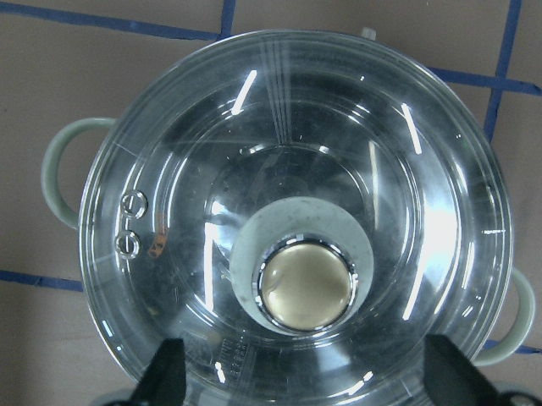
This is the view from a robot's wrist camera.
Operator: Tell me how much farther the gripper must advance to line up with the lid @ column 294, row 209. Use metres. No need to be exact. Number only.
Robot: 0.03
